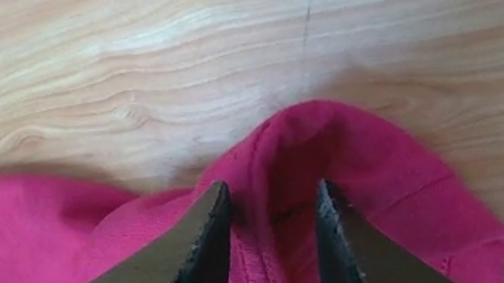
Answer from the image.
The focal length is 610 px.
Query: Could you estimate how far the red cloth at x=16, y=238 is from the camera? Round it.
Result: 23cm.
Query: Find the left/right offset of the red cloth relative to the tips of the gripper. Round it.
Result: 10cm left.
